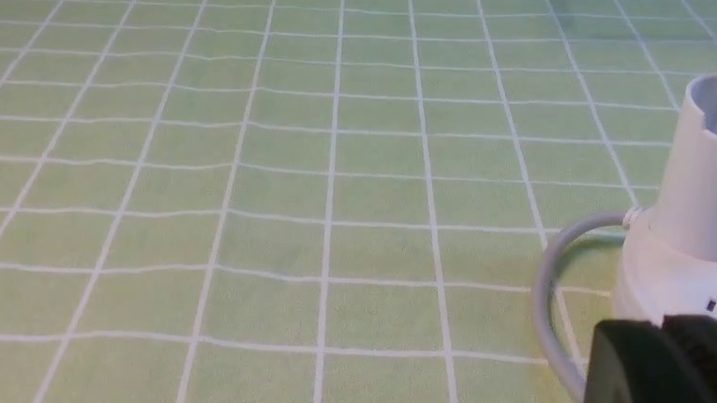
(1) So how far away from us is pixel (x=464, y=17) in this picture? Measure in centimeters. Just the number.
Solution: 56.7
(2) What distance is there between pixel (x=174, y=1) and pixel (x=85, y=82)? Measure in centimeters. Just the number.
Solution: 12.1
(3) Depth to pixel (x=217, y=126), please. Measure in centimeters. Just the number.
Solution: 44.6
